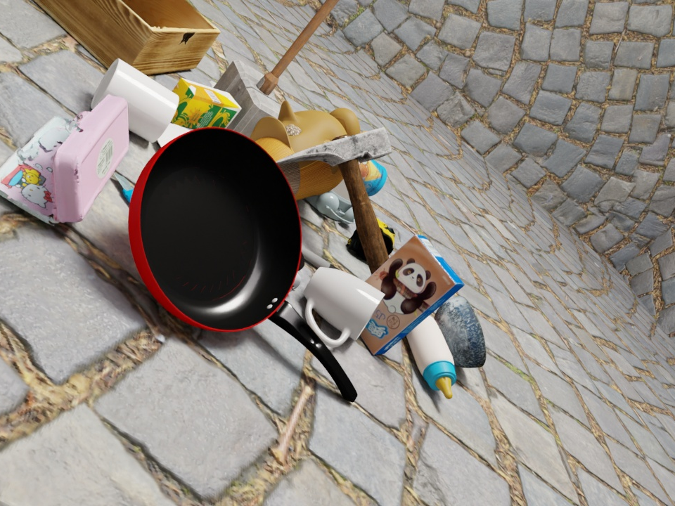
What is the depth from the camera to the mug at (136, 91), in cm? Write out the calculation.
Edges: (100, 81), (170, 123)
True size across the view ≈ 11.0 cm
Size in the image = √((170 - 100)² + (123 - 81)²) = 82 px
Focal length ≈ 650 px
Distance = focal length × true size / size in the image = 650 × 11.0 / 82 = 87.2 cm
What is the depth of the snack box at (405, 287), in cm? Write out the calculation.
Edges: (360, 337), (448, 264)
True size across the view ≈ 15.2 cm
Size in the image = √((448 - 360)² + (337 - 264)²) = 114 px
Distance = focal length × true size / size in the image = 650 × 15.2 / 114 = 86.7 cm
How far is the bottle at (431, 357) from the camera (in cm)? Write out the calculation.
Edges: (418, 324), (451, 398)
True size across the view ≈ 11.5 cm
Size in the image = √((451 - 418)² + (398 - 324)²) = 81 px
Distance = focal length × true size / size in the image = 650 × 11.5 / 81 = 92.3 cm
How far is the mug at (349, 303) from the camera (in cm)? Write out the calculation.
Edges: (368, 283), (328, 347)
True size across the view ≈ 9.8 cm
Size in the image = √((368 - 328)² + (347 - 283)²) = 75 px
Distance = focal length × true size / size in the image = 650 × 9.8 / 75 = 84.9 cm
